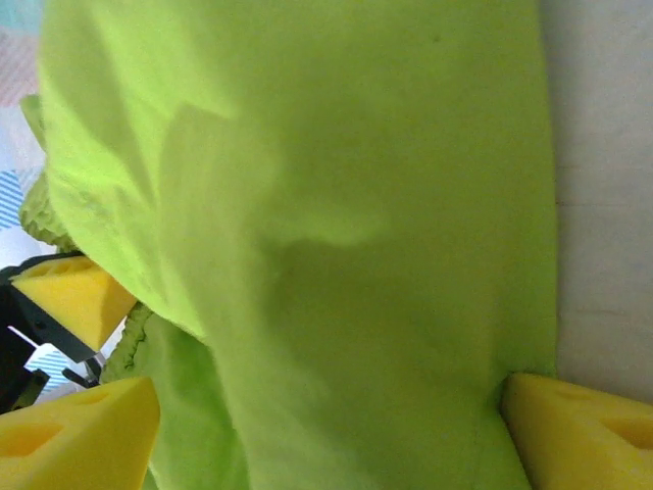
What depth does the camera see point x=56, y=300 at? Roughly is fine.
21 cm
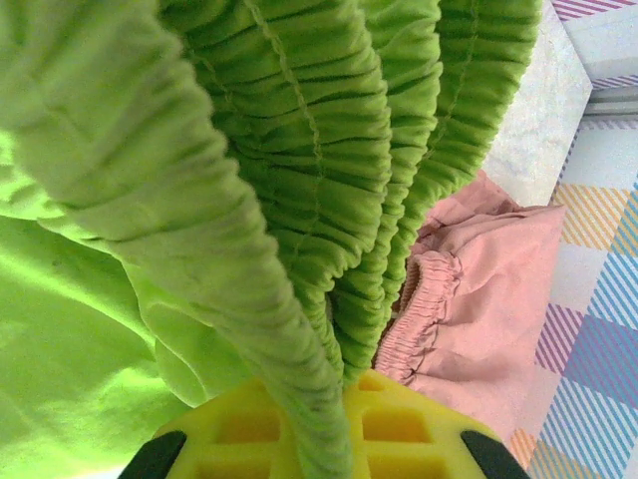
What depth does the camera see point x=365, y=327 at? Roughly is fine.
8 cm
